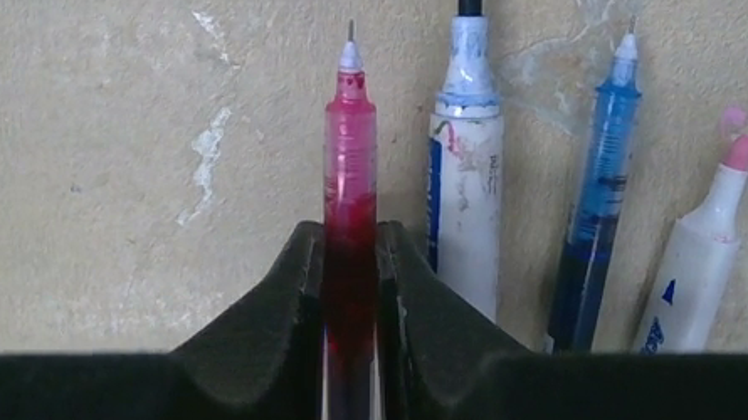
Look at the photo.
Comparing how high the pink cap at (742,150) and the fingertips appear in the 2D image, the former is higher.
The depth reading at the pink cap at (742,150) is 14 cm.
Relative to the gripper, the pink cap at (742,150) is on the right.
